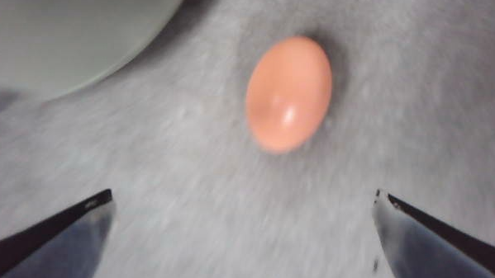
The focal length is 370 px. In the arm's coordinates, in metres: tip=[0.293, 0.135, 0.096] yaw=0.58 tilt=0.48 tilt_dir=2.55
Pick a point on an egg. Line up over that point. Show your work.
Egg: at (287, 97)
Where the gripper would land: (274, 180)
Error right in the picture ≈ 0.010 m
Error up in the picture ≈ 0.045 m
Picture right, in the arm's axes = (cos(yaw), sin(yaw)) = (cos(0.58), sin(0.58)) = (0.836, 0.548)
Picture up, in the arm's axes = (-sin(yaw), cos(yaw)) = (-0.548, 0.836)
Move = error right × picture right + error up × picture up = 0.010 × (0.836, 0.548) + 0.045 × (-0.548, 0.836) = (-0.016, 0.043) m
New position = tip + move = (0.293, 0.135) + (-0.016, 0.043) = (0.277, 0.178) m
Distance to move = √((-0.016)² + 0.043²) = 0.046 m
Lined up already (within 0.02 m)? 0.046 ≥ 0.02, so no
